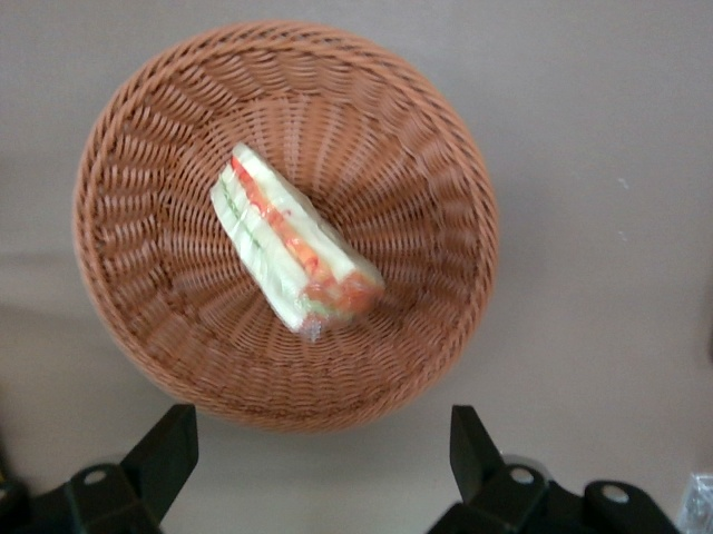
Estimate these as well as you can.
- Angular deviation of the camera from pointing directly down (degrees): 19°
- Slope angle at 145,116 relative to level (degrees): 59°
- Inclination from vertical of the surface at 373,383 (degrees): 26°
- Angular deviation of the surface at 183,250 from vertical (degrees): 86°
